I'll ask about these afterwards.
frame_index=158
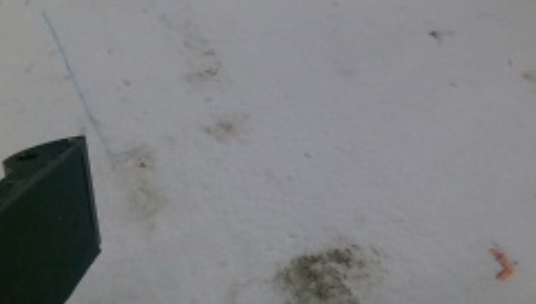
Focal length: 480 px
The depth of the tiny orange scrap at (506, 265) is 14.4cm.
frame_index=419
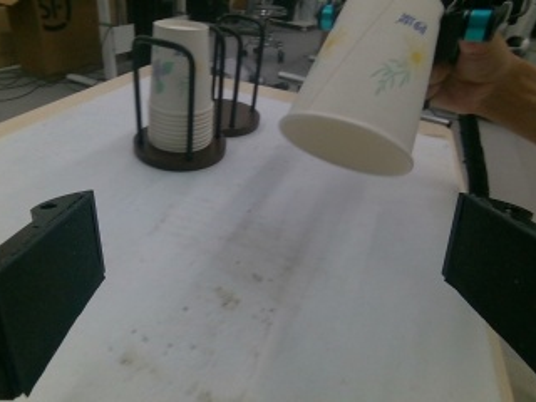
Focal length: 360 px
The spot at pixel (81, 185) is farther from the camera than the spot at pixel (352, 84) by 16.7cm.
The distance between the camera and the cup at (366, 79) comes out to 17.2cm.
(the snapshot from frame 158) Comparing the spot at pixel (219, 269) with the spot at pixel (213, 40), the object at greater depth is the spot at pixel (213, 40).
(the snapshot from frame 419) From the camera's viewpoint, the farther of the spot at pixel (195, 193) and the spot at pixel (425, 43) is the spot at pixel (195, 193).
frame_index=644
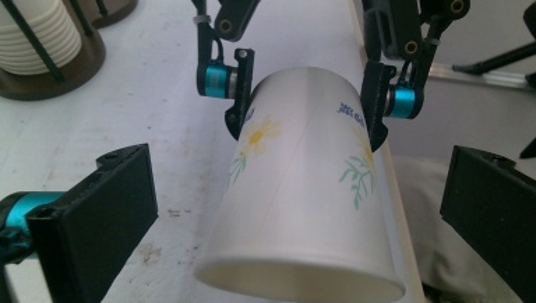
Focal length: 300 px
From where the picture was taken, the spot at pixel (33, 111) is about 26.3cm away.
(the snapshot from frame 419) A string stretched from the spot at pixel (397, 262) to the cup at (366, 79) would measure 19.0cm.
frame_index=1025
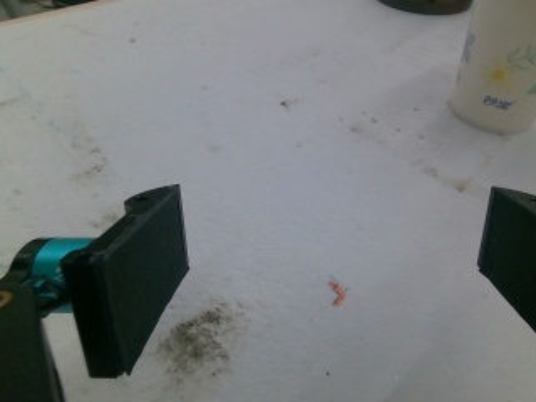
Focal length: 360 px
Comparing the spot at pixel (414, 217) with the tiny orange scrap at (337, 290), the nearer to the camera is the tiny orange scrap at (337, 290).
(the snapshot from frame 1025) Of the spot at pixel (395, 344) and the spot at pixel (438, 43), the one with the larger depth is the spot at pixel (438, 43).
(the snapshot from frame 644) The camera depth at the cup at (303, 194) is 8.8cm.
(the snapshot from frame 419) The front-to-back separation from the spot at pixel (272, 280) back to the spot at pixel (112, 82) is 34.4cm.
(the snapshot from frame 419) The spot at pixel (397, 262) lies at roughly 31.4cm from the camera.
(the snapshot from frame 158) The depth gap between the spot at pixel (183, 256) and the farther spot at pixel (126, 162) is 2.9cm.
